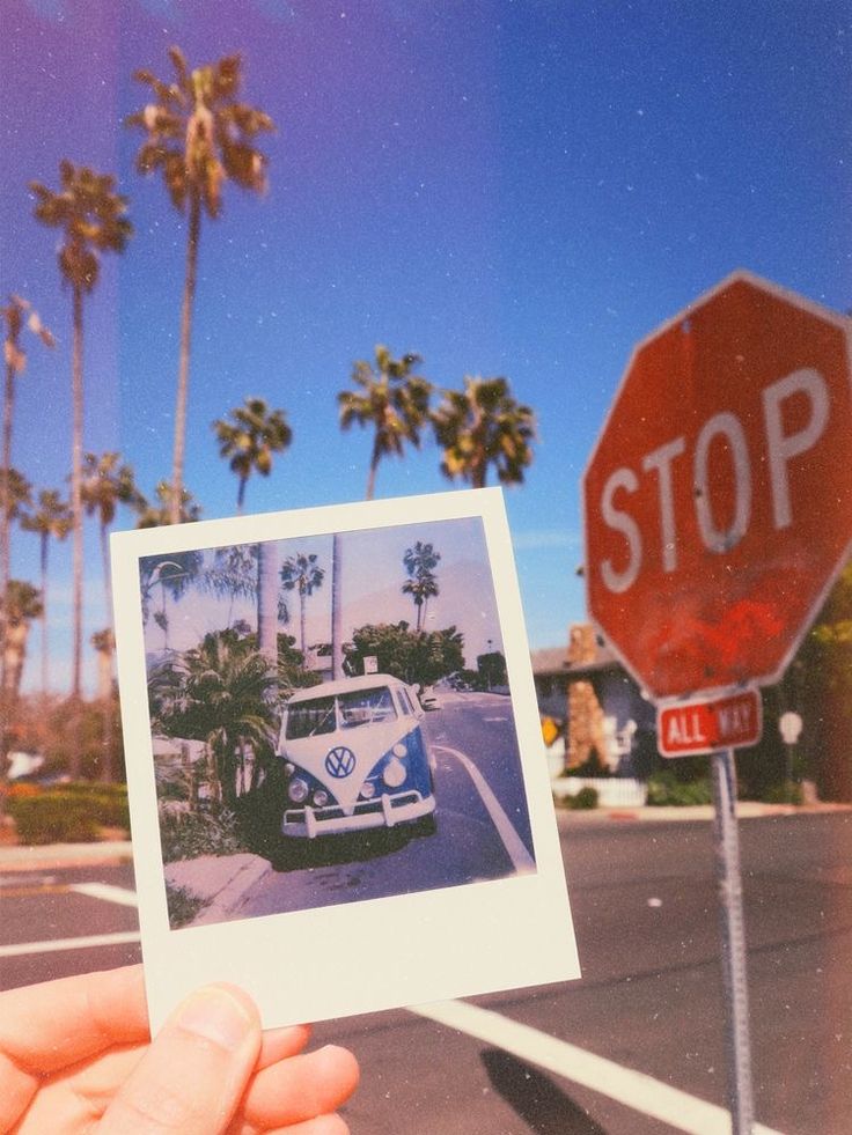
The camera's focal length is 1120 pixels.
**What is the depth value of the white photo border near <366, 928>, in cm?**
About 23.7 cm from the camera.

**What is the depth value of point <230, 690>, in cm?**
About 24.5 cm from the camera.

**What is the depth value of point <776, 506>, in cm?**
About 26.7 cm from the camera.

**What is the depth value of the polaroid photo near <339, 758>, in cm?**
About 24.1 cm from the camera.

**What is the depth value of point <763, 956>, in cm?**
About 29.3 cm from the camera.

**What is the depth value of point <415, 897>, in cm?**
About 24.0 cm from the camera.

